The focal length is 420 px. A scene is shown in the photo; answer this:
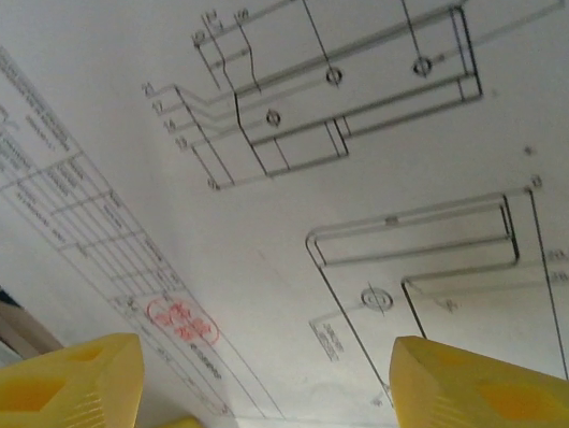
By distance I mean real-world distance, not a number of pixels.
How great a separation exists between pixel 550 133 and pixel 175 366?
0.442 ft

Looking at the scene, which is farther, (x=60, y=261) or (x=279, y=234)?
(x=60, y=261)

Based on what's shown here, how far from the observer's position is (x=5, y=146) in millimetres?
103

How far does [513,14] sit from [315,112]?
3.2cm

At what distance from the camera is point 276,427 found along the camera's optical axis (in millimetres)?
158

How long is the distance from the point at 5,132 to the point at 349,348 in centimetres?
10.4

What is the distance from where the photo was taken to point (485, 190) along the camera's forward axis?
0.249 ft

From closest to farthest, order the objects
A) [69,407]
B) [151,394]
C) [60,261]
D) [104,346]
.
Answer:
[69,407], [104,346], [60,261], [151,394]

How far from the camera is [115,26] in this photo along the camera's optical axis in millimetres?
74

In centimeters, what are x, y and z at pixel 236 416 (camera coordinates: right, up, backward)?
(-1.8, -7.8, -16.2)

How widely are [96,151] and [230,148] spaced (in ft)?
0.113

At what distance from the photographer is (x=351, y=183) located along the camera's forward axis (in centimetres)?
8.3

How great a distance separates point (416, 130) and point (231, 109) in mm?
33

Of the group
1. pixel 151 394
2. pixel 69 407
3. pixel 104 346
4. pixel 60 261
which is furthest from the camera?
pixel 151 394

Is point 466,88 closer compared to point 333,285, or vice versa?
point 466,88

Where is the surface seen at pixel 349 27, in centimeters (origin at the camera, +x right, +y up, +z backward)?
(1.0, 2.9, -6.5)

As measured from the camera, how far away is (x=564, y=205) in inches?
2.92

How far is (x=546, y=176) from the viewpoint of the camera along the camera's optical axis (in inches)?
2.82

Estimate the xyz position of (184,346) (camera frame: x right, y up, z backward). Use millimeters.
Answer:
(-34, -45, -141)

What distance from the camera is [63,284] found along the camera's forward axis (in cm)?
13.7

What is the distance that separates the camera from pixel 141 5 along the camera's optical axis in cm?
7.1

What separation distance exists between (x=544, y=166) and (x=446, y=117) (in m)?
0.018

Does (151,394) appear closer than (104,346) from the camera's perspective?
No
